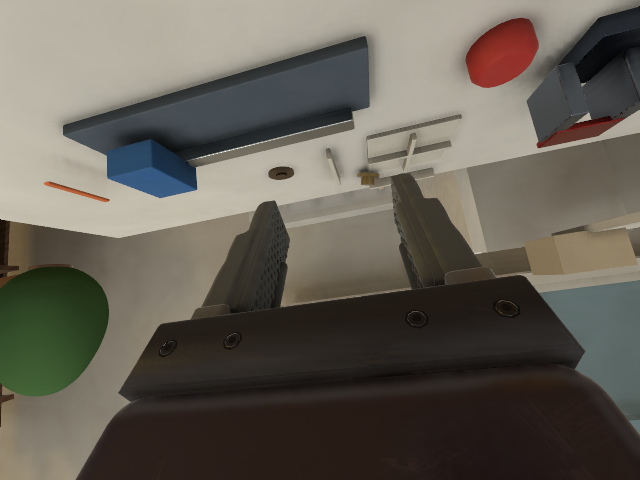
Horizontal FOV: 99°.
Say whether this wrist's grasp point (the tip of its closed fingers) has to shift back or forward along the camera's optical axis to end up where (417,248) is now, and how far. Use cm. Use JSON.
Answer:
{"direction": "back", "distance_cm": 6.0}

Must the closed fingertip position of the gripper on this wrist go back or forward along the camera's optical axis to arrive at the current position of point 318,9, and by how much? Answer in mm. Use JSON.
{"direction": "forward", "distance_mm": 68}

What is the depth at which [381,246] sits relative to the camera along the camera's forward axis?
177.3 cm

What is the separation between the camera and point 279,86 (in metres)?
0.28

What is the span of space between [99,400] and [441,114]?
2.77 m

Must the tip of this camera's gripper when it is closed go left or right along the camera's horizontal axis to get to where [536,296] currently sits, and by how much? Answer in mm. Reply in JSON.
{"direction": "right", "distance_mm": 36}

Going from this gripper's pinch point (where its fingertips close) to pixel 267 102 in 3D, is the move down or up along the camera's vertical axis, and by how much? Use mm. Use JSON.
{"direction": "up", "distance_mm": 134}

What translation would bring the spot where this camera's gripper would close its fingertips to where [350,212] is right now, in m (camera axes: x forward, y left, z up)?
(1.295, -0.152, 0.129)

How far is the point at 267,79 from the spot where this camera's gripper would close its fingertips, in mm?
190

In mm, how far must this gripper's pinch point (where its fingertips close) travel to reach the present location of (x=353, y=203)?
1287

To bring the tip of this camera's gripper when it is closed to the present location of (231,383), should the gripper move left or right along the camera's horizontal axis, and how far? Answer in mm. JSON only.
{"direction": "left", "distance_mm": 28}

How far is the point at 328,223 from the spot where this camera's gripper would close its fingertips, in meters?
1.71

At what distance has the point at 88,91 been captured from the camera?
0.877 feet

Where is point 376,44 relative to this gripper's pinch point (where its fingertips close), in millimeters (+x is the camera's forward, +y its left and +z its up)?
(110, -45, 170)

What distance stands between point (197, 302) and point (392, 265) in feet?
4.56

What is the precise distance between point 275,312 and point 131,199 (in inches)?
23.35

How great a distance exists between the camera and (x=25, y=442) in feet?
6.83

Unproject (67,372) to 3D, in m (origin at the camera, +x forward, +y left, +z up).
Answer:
(0.923, 0.851, -0.446)

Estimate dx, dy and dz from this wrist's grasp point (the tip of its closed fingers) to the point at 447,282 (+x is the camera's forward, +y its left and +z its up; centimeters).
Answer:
(-7.6, -2.7, -2.8)

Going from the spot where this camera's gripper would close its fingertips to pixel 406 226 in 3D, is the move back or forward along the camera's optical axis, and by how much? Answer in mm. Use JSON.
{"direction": "back", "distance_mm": 49}
